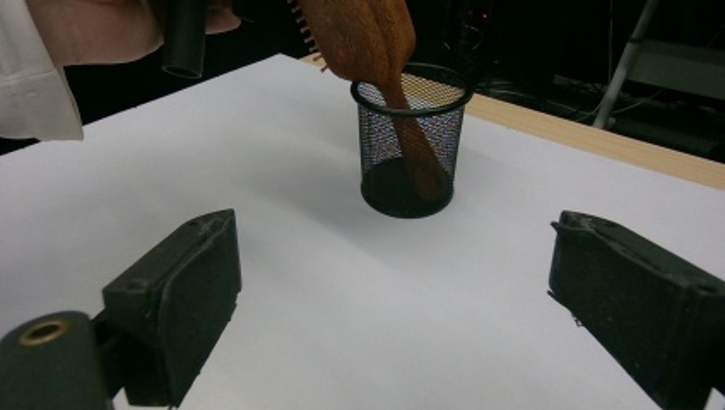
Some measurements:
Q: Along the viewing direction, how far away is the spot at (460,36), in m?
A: 1.8
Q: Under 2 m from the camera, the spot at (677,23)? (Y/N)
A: Y
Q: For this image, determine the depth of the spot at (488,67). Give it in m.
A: 2.0
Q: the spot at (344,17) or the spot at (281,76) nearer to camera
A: spot at (344,17)
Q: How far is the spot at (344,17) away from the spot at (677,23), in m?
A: 1.8
